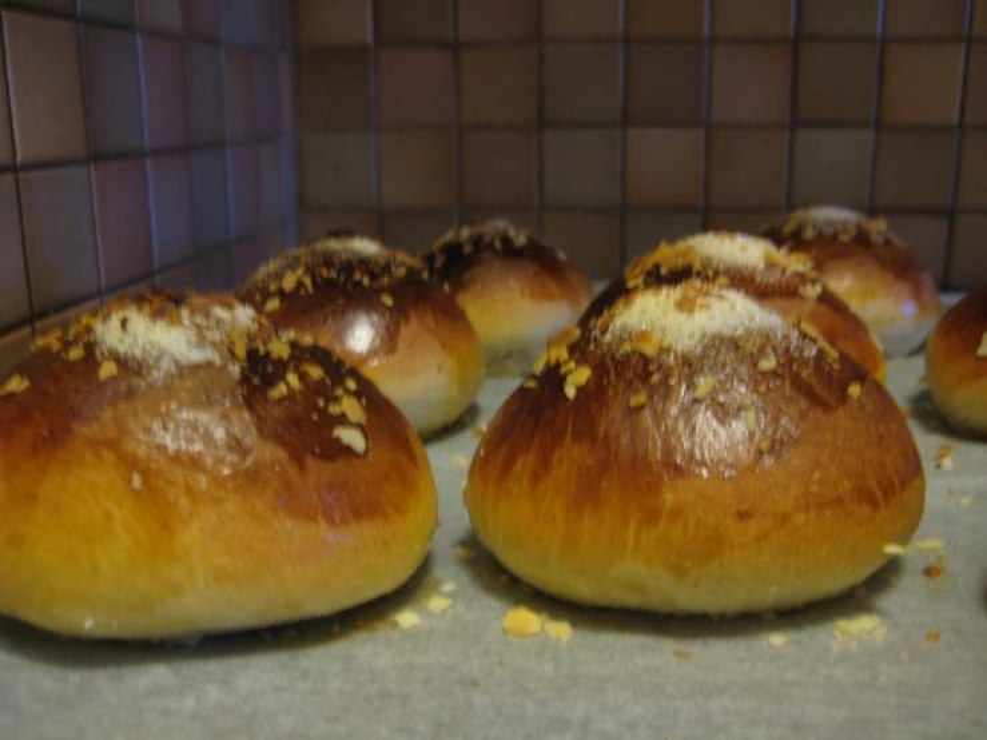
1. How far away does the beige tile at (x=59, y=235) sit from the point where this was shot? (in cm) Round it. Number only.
47
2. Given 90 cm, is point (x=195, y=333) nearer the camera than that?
yes
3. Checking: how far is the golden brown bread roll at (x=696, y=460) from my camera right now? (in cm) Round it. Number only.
37
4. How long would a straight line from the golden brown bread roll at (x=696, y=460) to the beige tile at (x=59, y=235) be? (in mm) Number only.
223
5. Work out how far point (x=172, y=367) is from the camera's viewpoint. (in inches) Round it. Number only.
15
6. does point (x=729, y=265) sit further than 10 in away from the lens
yes
